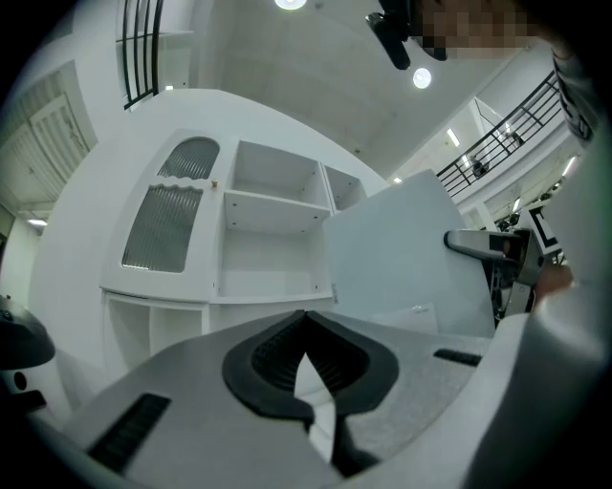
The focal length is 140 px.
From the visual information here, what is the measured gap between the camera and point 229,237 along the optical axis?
0.577 metres

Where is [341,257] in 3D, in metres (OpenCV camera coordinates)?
(0.071, 0.027, 0.278)

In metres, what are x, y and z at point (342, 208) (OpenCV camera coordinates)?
(0.248, -0.235, 0.940)

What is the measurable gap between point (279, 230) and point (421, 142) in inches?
242.25

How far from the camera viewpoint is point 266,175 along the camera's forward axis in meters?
0.709

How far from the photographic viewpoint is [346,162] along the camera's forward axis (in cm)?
139.8

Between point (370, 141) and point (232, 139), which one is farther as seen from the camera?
point (370, 141)

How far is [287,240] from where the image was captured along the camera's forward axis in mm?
699

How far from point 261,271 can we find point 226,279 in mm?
146

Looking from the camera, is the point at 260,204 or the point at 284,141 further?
the point at 284,141

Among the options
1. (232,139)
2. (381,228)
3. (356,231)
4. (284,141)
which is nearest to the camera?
(381,228)

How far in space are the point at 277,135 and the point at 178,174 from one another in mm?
1062

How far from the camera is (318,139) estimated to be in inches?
54.23

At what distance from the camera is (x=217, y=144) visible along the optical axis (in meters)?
0.442

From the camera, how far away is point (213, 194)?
364 mm

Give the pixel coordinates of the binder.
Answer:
[402,248]

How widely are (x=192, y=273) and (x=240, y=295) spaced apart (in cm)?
27.8

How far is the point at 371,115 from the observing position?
10.864 ft
